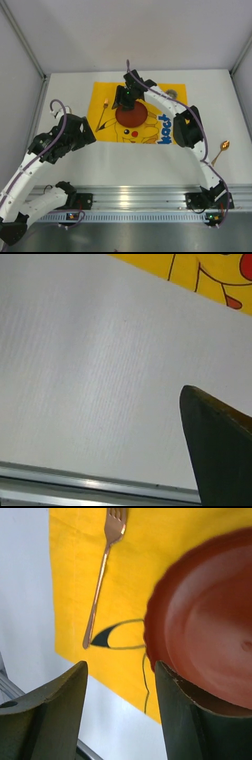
(1) I'm trying to figure out if the ribbed aluminium rail at [80, 494] or the spot at pixel [31, 340] is closer to the camera. Which?
Solution: The spot at pixel [31, 340].
(2) At what distance from the camera does the spot at pixel [16, 451] appear?
Solution: 34.6 cm.
(3) I need to know if the spot at pixel [224, 488] is closer than 8 cm to the camera. Reply YES or NO.
Solution: NO.
(4) What's the range from the camera to the spot at pixel [225, 331]?
Solution: 39.1 cm.
(5) From where the camera sits, does the spot at pixel [62, 353] lie nearer than the spot at pixel [183, 371]? Reply YES or NO.
Solution: YES.
(6) Estimate the real-world distance between the ribbed aluminium rail at [80, 494] and the spot at pixel [62, 353].
Solution: 15.6 cm.
